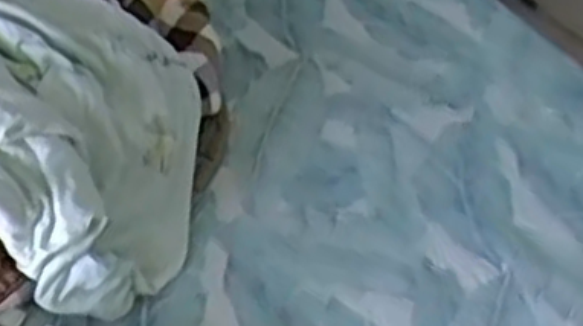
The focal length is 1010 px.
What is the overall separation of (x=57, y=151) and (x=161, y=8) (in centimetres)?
43.5

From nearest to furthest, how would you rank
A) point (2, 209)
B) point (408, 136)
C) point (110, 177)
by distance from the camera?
point (2, 209) → point (110, 177) → point (408, 136)

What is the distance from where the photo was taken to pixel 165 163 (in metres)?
1.44

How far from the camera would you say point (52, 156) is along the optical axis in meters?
1.29

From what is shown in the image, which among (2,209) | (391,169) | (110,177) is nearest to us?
(2,209)

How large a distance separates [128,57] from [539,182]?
2.288 ft

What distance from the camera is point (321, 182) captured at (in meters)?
1.59

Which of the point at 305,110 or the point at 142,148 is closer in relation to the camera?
the point at 142,148

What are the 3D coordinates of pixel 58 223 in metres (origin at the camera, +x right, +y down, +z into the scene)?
(-0.298, 0.077, 1.291)

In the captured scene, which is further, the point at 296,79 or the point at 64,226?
the point at 296,79

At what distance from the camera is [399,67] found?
184.3 cm

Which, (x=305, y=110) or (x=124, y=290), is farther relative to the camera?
(x=305, y=110)

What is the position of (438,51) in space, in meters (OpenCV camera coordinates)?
(0.275, -0.209, 1.883)

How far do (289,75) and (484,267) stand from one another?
1.569 ft

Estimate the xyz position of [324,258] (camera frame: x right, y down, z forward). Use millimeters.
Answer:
(48, 141, 1498)

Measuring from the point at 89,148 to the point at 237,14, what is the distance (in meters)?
0.62

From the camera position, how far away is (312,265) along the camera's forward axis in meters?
1.49

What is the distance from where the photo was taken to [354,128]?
1710 mm

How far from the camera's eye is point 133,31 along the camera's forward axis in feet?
4.97

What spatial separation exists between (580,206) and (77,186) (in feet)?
2.68

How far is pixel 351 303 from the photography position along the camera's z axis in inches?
56.70

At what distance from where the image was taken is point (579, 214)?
162.9 cm

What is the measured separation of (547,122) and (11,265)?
37.11 inches
